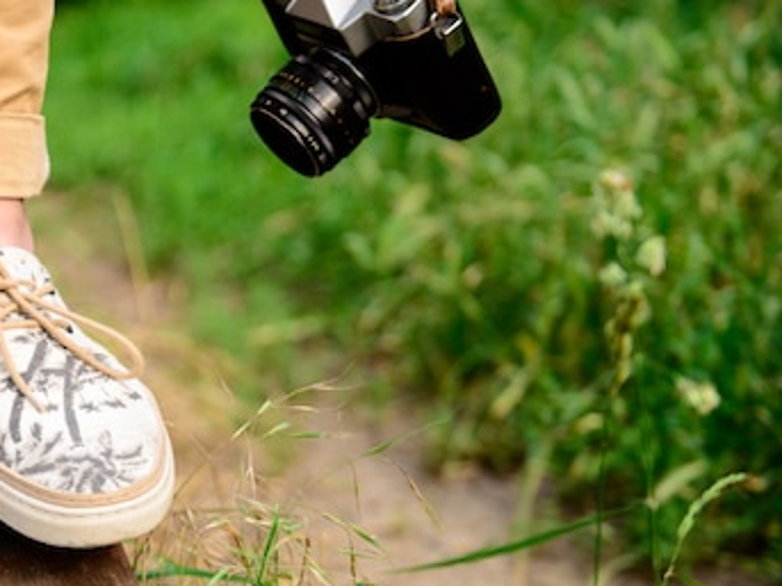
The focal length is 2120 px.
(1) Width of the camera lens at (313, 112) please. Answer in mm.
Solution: 59 millimetres.
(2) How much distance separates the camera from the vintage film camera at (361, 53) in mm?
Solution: 1147 millimetres.
